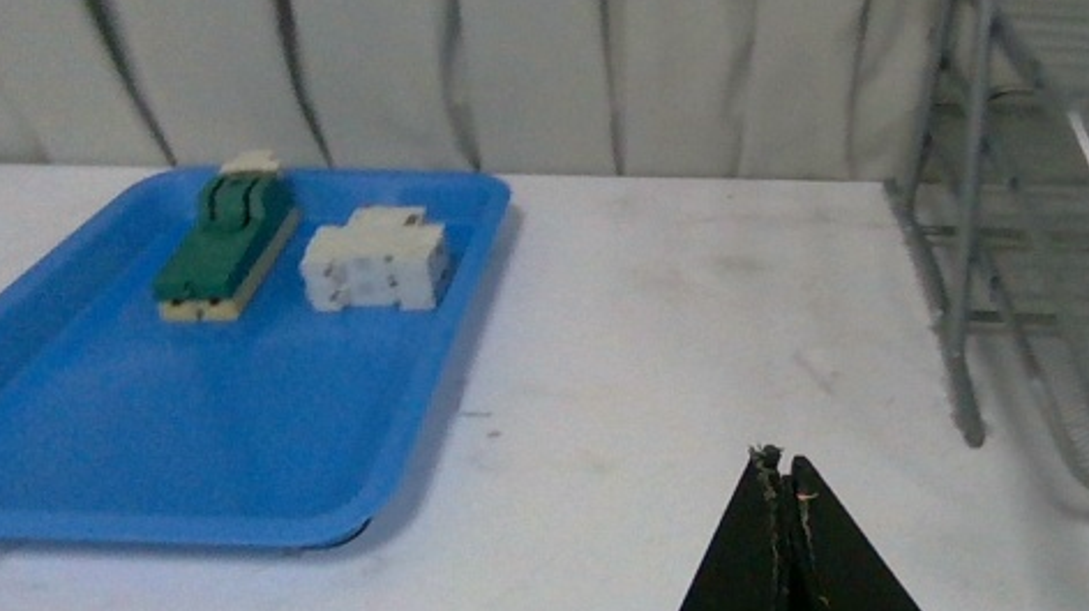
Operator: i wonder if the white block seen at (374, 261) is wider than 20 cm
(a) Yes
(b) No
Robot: b
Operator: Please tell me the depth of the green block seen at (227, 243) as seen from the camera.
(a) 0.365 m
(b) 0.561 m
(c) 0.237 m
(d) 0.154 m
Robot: b
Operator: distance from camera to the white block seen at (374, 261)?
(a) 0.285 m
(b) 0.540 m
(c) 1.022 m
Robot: b
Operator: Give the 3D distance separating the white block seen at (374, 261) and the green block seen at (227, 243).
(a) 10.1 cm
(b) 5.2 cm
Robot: a
